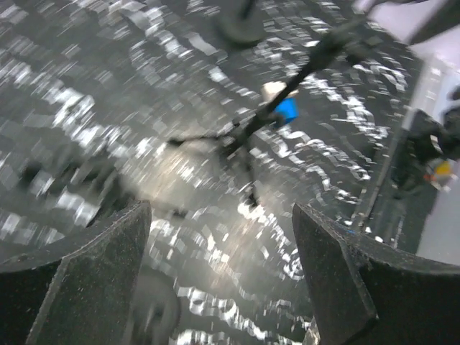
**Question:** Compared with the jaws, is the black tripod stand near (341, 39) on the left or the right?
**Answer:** right

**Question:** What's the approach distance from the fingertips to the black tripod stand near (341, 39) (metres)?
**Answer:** 0.138 m

